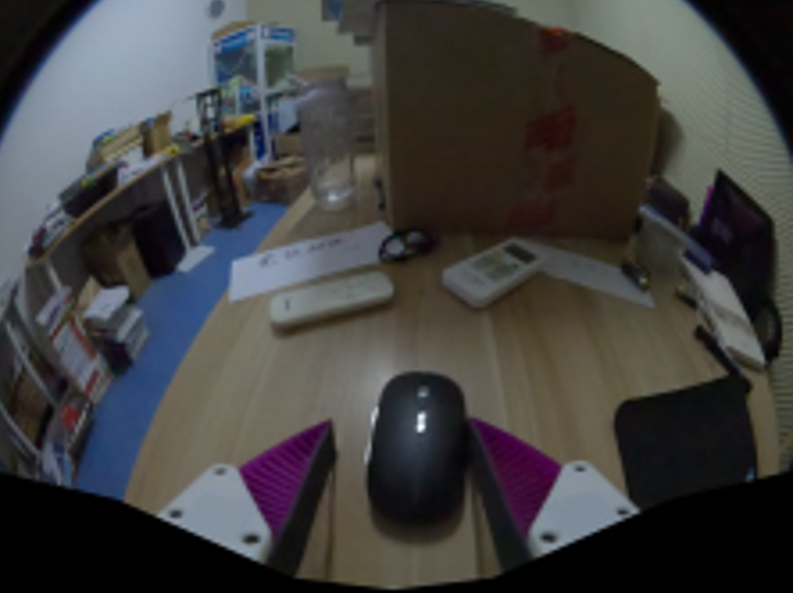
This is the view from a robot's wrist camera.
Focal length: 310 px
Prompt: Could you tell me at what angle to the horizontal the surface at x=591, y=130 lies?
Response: 89 degrees

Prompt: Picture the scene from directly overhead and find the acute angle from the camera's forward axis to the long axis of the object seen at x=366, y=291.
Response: 70 degrees

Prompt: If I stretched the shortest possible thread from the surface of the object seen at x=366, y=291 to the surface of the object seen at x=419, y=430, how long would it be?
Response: 11.8 cm

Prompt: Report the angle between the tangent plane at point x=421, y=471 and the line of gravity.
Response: 72 degrees

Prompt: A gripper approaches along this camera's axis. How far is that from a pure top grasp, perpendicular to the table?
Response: 51 degrees

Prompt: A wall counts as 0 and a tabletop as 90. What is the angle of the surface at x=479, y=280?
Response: 89 degrees

